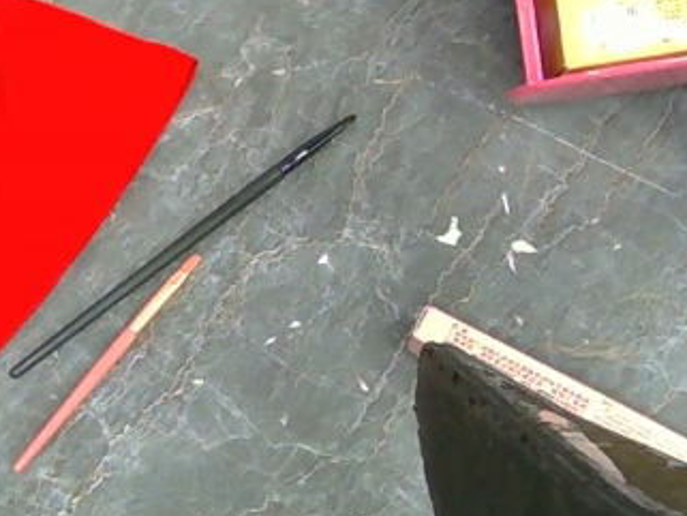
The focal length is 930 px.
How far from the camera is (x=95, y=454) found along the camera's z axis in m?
0.325

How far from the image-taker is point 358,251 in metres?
0.347

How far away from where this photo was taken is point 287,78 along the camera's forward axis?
366 mm

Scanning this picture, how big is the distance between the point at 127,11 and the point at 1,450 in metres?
0.184

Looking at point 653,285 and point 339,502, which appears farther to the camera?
point 653,285

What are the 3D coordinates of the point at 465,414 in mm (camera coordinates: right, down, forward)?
(16, 21, 130)

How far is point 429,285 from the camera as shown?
344mm

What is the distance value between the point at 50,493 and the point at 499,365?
0.162m

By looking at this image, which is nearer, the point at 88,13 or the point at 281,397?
the point at 281,397

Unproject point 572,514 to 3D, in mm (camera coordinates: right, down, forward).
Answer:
(22, 26, 99)

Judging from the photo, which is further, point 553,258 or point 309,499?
point 553,258

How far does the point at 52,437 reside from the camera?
12.85 inches

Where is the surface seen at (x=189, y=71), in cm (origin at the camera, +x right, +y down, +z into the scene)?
(-6.2, -7.4, 36.4)

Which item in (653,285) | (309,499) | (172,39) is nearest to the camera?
(309,499)

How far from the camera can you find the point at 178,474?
12.75 inches

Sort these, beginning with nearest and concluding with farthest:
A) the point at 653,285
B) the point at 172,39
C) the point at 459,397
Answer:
1. the point at 459,397
2. the point at 653,285
3. the point at 172,39

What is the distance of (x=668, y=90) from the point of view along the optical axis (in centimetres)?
36.4

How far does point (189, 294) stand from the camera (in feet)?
1.122

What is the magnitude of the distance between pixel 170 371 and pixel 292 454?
0.053 m

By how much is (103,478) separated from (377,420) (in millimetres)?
99

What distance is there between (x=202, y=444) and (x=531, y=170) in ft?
0.509

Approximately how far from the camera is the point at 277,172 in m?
0.351

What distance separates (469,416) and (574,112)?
255 millimetres
